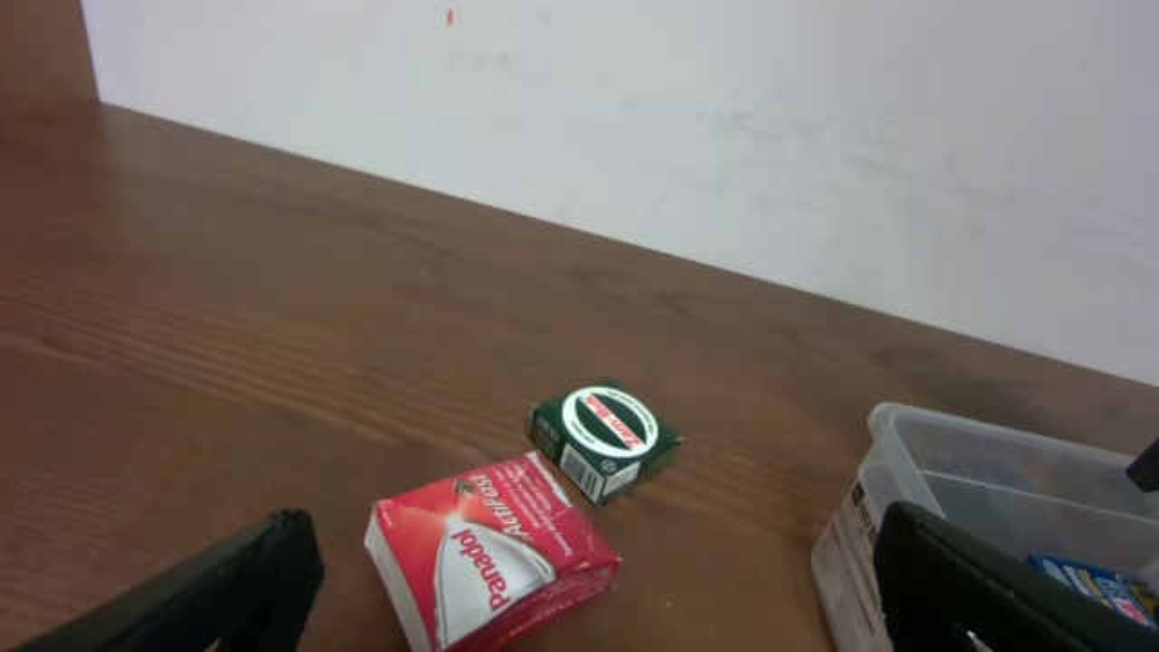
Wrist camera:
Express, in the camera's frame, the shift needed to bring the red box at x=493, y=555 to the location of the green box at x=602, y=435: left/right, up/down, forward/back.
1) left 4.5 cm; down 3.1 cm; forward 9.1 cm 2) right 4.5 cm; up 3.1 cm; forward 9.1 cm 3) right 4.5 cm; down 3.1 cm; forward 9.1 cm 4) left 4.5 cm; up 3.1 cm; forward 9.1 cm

2) right 4.5 cm; up 3.1 cm; forward 9.1 cm

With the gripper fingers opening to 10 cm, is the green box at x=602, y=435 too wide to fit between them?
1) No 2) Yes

1) No

